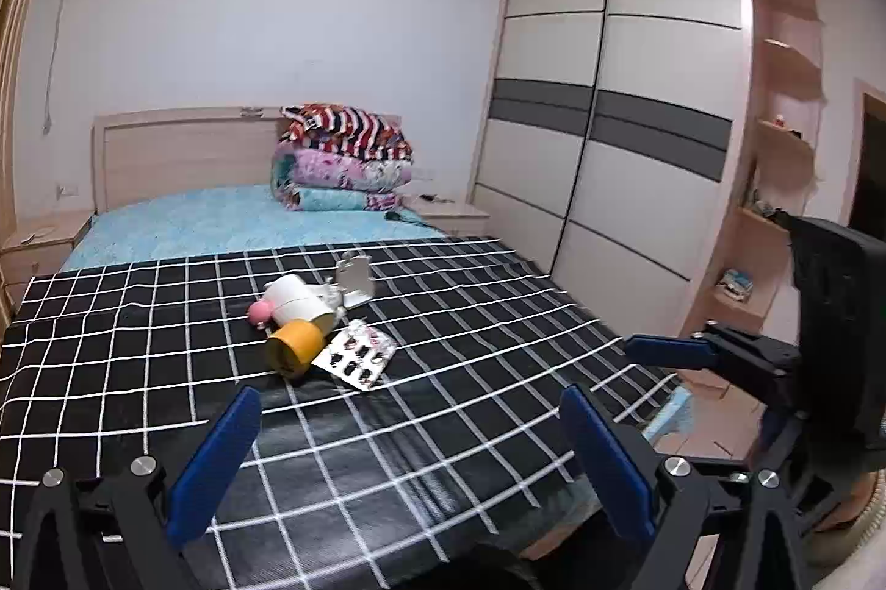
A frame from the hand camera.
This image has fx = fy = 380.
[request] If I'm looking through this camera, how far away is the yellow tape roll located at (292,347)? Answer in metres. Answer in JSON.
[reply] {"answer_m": 0.327}
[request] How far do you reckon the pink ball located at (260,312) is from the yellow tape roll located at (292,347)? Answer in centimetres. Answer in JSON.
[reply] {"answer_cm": 9.9}
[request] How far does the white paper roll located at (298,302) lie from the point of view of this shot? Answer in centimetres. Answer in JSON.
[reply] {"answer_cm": 40.5}
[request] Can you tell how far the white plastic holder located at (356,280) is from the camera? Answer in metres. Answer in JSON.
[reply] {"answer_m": 0.486}
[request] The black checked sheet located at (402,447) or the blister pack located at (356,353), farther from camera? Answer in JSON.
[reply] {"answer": "blister pack"}
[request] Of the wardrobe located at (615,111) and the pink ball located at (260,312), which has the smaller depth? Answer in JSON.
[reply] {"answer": "pink ball"}
